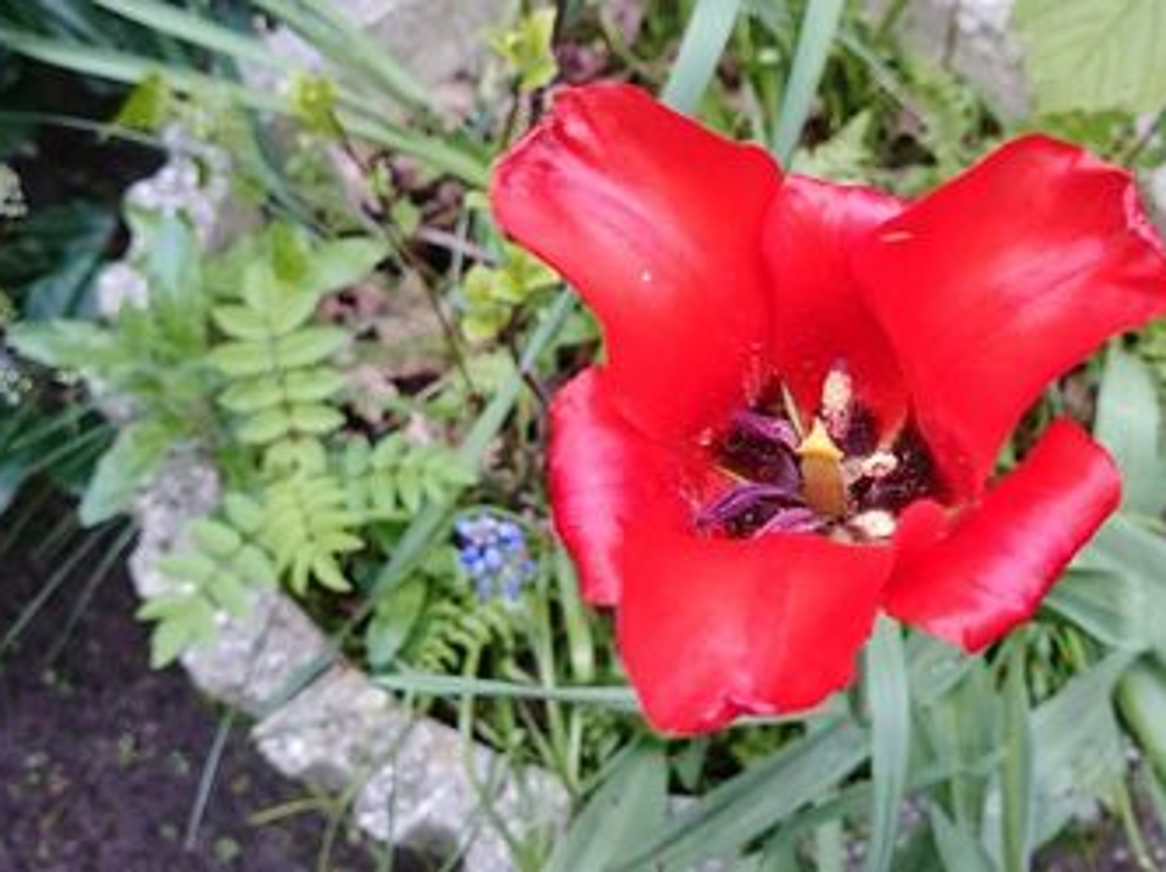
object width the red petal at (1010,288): 4.7 centimeters
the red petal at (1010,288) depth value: 64.9 centimeters
